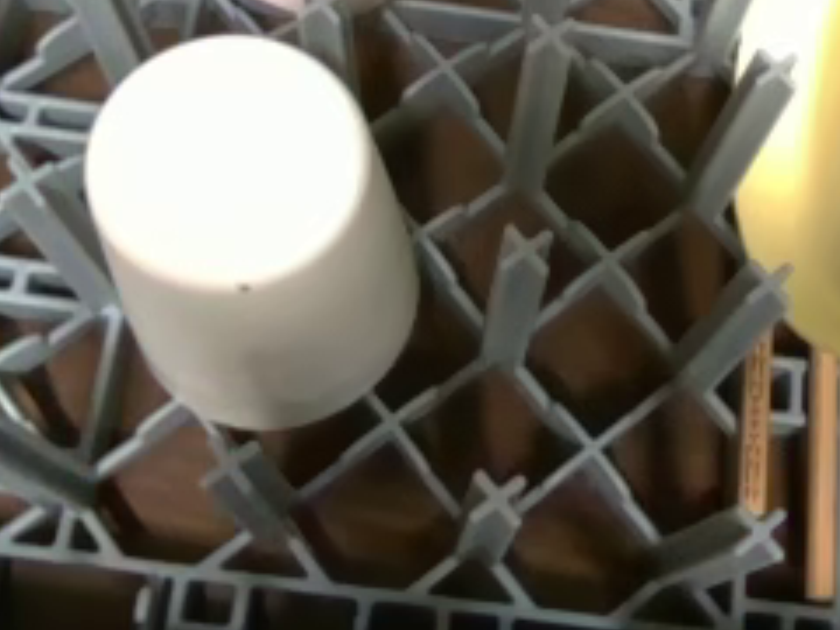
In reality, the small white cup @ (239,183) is 2 in wide.
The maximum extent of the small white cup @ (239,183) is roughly 4 in.
